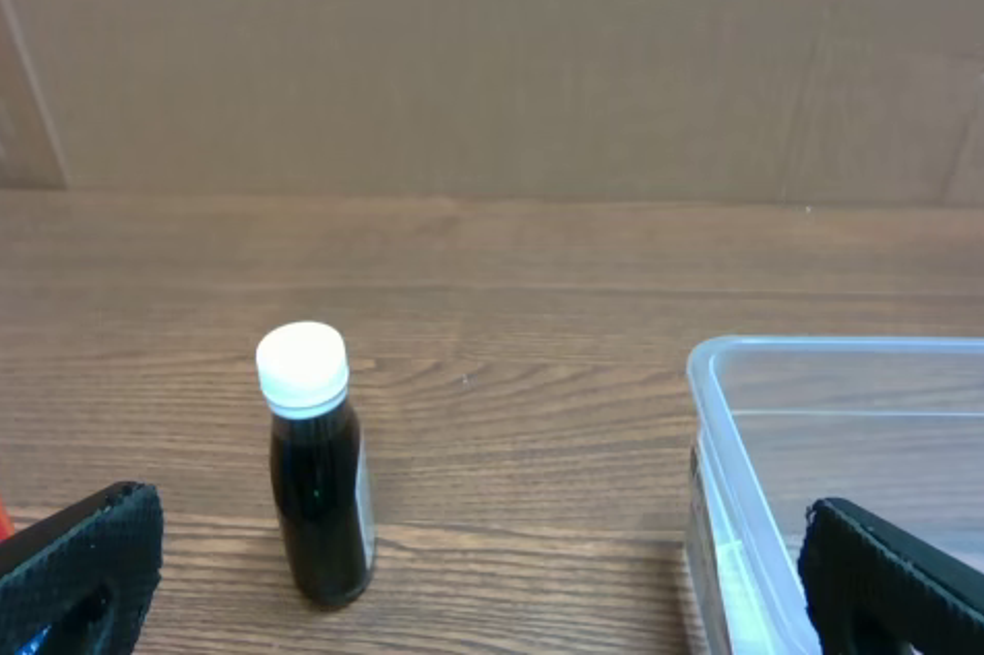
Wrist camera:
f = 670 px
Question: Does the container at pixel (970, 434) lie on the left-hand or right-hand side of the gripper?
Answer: Right.

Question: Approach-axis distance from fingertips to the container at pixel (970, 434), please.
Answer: 14.3 cm.

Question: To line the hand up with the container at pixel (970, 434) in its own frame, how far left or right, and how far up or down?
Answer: Right: 19.7 cm / down: 9.9 cm.

